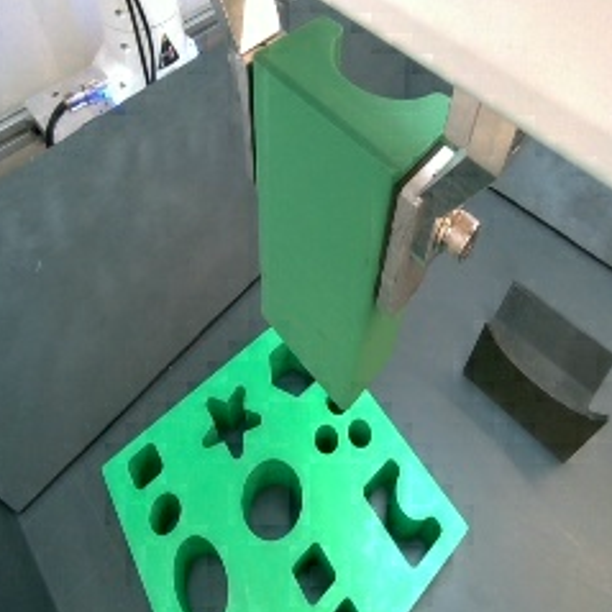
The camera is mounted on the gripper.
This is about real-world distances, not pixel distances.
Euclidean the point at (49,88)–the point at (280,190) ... 715 mm
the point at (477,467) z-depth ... 409 mm
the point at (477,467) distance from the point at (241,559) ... 245 mm
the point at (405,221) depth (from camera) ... 115 mm
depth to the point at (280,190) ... 151 mm
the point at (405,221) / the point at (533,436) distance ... 394 mm
